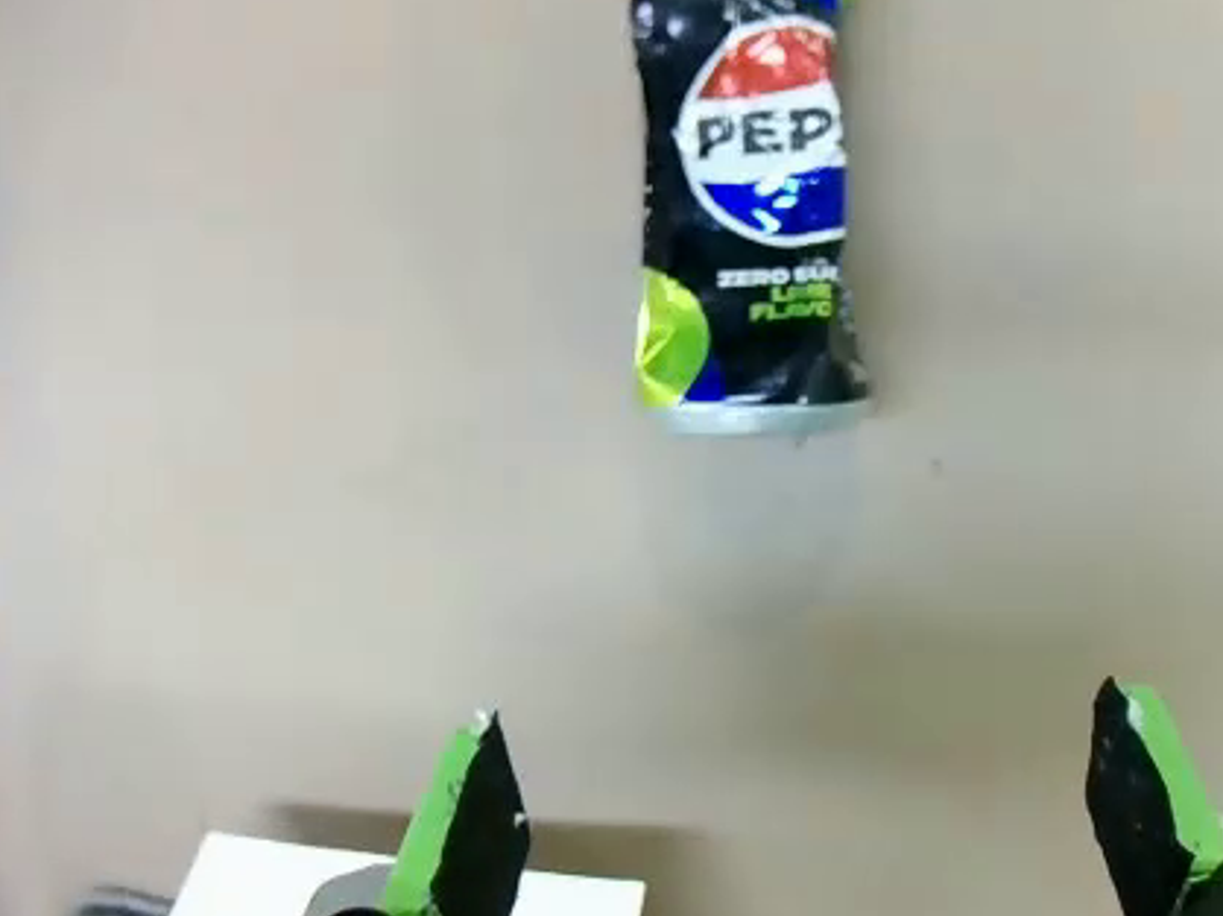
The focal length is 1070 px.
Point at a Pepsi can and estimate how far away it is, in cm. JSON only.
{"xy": [756, 168], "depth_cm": 20.7}
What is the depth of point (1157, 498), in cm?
25.0
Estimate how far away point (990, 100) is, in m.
0.245
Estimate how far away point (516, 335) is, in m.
0.260
